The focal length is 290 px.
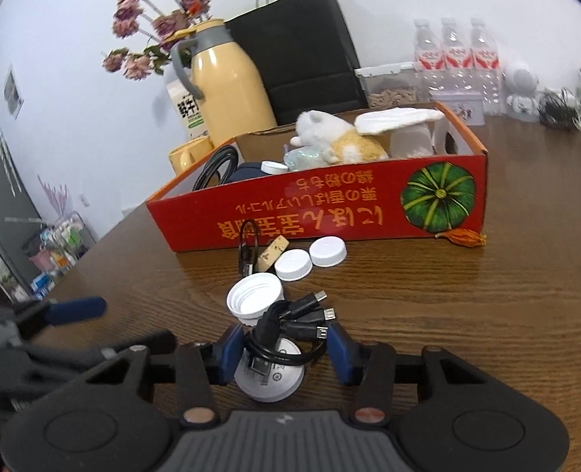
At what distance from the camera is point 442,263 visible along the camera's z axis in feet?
0.64

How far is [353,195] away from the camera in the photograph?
21.7 cm

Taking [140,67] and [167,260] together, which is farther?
[140,67]

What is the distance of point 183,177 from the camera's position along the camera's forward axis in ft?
1.15

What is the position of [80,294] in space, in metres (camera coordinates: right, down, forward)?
(-0.303, 0.077, 0.335)

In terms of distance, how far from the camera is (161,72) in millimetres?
588

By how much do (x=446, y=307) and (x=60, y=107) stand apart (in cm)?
169.6

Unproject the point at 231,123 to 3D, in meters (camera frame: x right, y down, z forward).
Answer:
(-0.111, -0.217, 0.523)

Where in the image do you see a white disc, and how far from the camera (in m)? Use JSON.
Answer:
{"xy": [270, 382], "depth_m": 0.131}

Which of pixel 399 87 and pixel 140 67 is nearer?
pixel 399 87

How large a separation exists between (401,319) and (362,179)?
0.10 m

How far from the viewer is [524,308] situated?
0.14 m

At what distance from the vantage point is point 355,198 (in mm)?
219

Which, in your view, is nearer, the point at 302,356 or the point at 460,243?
the point at 302,356

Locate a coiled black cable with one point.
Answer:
(285,331)

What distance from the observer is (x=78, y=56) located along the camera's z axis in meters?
0.81

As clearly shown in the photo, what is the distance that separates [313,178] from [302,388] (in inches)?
5.82

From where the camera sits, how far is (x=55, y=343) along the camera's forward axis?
255mm

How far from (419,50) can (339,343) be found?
637 mm
